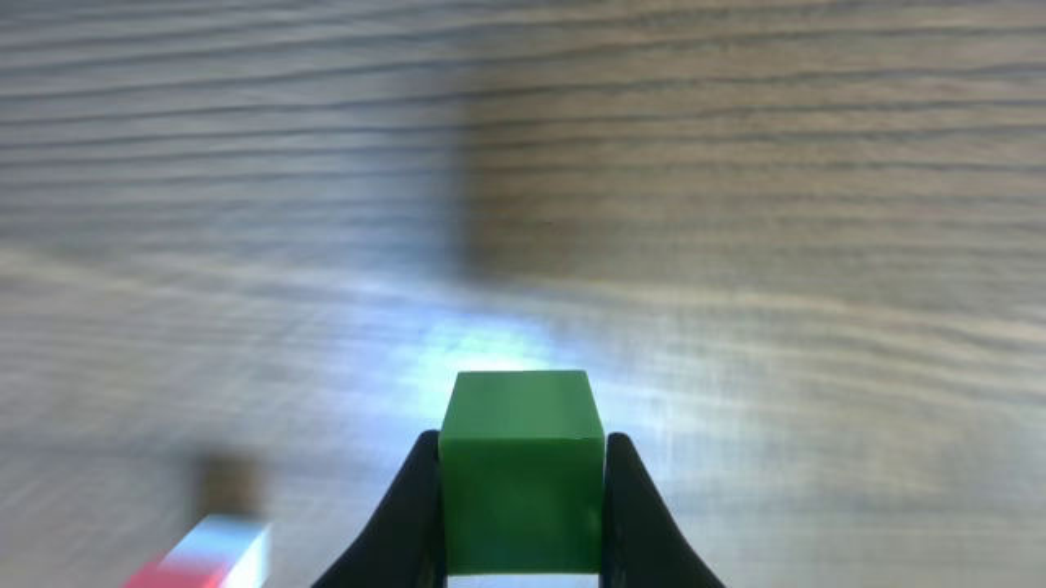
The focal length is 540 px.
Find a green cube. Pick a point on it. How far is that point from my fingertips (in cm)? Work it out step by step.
Where the fingertips would meet: pixel (522, 463), depth ≈ 9.9 cm
Green cube: pixel (520, 435), depth ≈ 8.5 cm
Ahead = object depth − fingertip depth = 8.5 − 9.9 = -1.4 cm
Right of the fingertips ≈ 0.0 cm
Down from the fingertips ≈ -0.9 cm
Straight-line distance = √(ahead² + right² + down²) = √((-1.4)² + 0.0² + (-0.9)²) = 1.7 cm
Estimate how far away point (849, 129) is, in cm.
17.7
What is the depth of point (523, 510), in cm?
8.5
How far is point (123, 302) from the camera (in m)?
0.193
